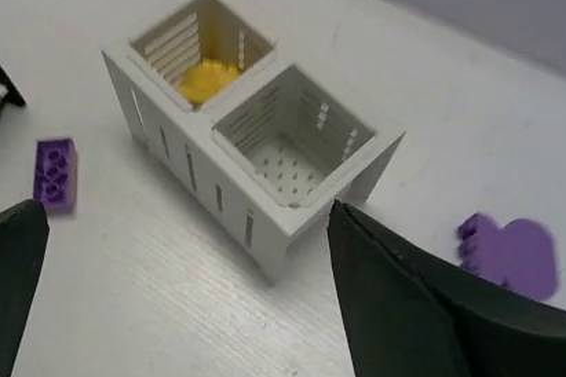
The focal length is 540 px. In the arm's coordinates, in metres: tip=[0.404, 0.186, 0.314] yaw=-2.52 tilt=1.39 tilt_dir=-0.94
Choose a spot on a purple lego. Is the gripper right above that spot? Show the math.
Purple lego: pixel (514, 256)
Where the gripper would land: (224, 364)
Offset right in the image ≈ 0.221 m
Offset up in the image ≈ 0.069 m
Image right, in the arm's axes = (cos(yaw), sin(yaw)) = (cos(-2.52), sin(-2.52)) = (-0.813, -0.582)
Image up, in the arm's axes = (-sin(yaw), cos(yaw)) = (0.582, -0.813)
Move = offset right × image right + offset up × image up = 0.221 × (-0.813, -0.582) + 0.069 × (0.582, -0.813) = (-0.140, -0.185) m
New position = tip + move = (0.404, 0.186) + (-0.140, -0.185) = (0.264, 0.001) m
Length of the move = √((-0.140)² + (-0.185)²) = 0.232 m
Lined up (within 0.02 m)? 0.232 ≥ 0.02, so no
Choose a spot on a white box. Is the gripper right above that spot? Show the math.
White box: pixel (287, 141)
Where the gripper would land: (224, 364)
Offset right in the image ≈ 0.057 m
Offset up in the image ≈ 0.173 m
Image right, in the arm's axes = (cos(yaw), sin(yaw)) = (cos(-2.52), sin(-2.52)) = (-0.813, -0.582)
Image up, in the arm's axes = (-sin(yaw), cos(yaw)) = (0.582, -0.813)
Move = offset right × image right + offset up × image up = 0.057 × (-0.813, -0.582) + 0.173 × (0.582, -0.813) = (0.054, -0.174) m
New position = tip + move = (0.404, 0.186) + (0.054, -0.174) = (0.458, 0.012) m
Length of the move = √(0.054² + (-0.174)²) = 0.182 m
Lined up (within 0.02 m)? 0.182 ≥ 0.02, so no
